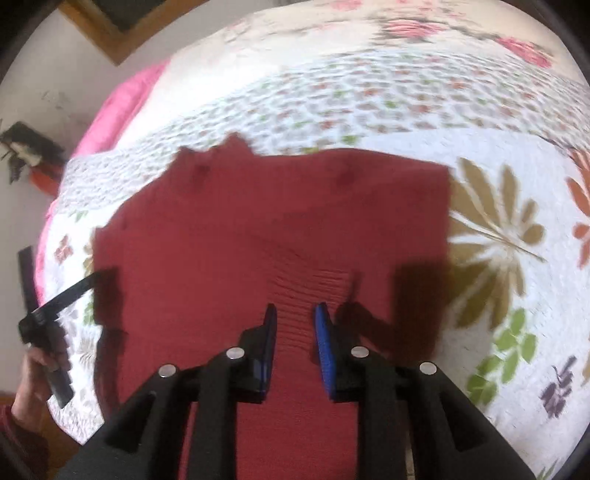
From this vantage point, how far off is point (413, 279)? It's 14.0 cm away.
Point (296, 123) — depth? Close to 20.4 cm.
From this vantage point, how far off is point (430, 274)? About 13.5 cm.
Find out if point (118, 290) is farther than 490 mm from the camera nope
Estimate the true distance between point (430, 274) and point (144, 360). ~30.4 cm
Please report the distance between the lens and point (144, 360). The depth is 20.3 cm.
